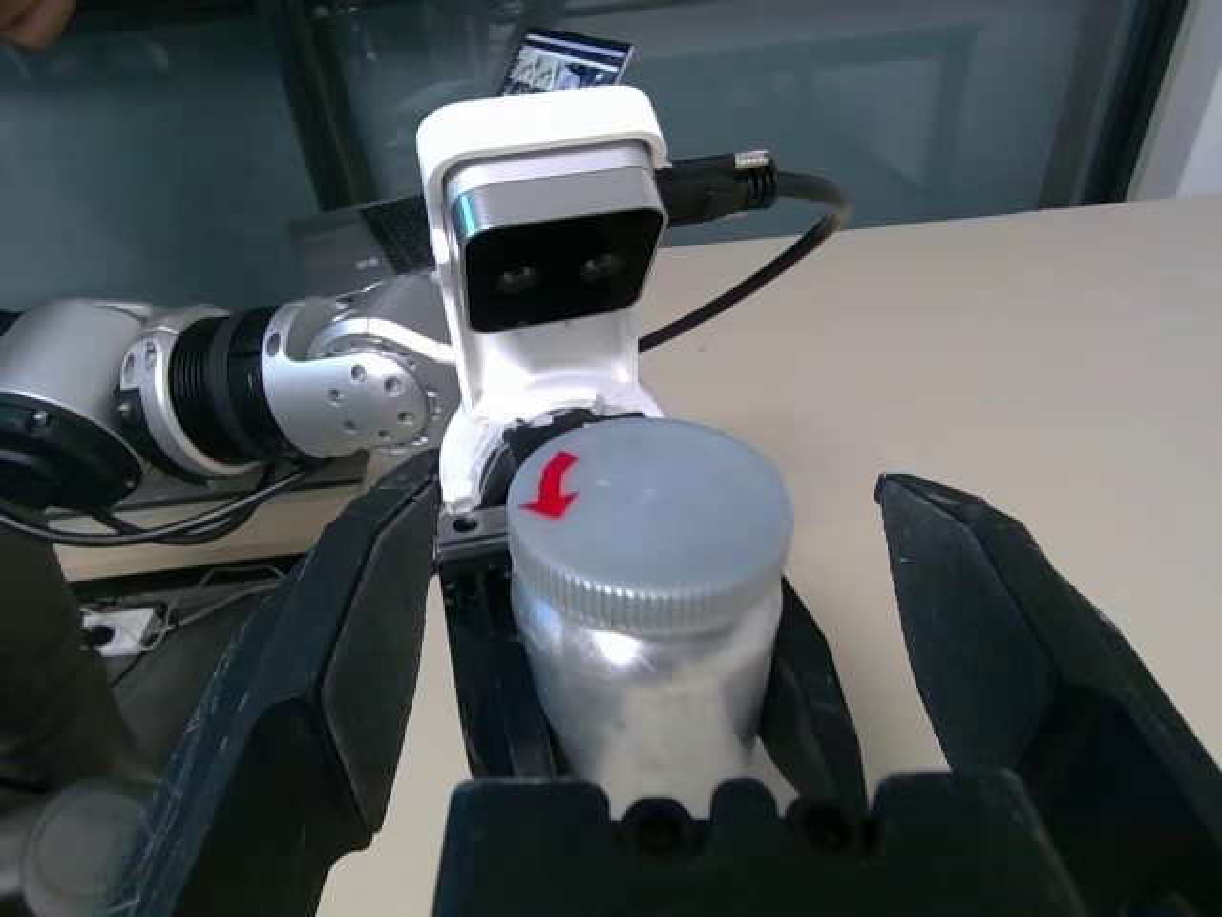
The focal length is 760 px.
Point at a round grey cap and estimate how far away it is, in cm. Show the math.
Pixel: (697, 520)
Endpoints: (508, 527), (791, 527)
Size in pixels = 791 - 508 = 283 px
Real size ≈ 5.1 cm
Depth = focal length · real size / size in pixels = 760 · 5.1 / 283 = 13.7 cm
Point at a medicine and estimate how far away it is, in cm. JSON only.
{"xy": [634, 600], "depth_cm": 12.4}
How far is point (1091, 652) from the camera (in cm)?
7.9
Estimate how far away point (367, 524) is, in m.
0.103
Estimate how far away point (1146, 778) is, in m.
0.069
